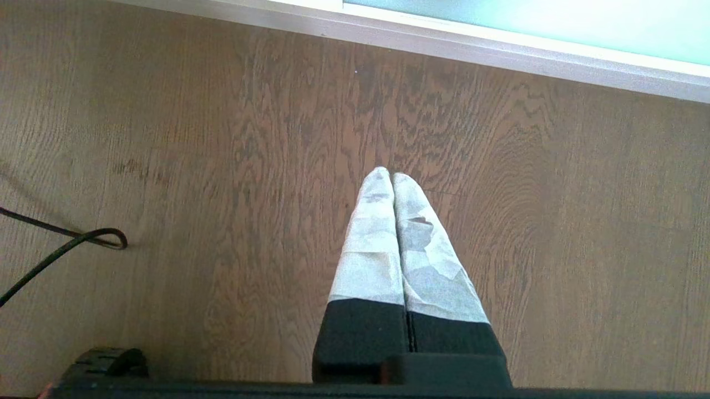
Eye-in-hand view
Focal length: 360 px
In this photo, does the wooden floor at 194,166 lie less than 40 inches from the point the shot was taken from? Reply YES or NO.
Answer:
YES.
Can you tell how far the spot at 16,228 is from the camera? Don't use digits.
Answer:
Twenty-two inches.
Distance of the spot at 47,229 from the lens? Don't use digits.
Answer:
Twenty-two inches.
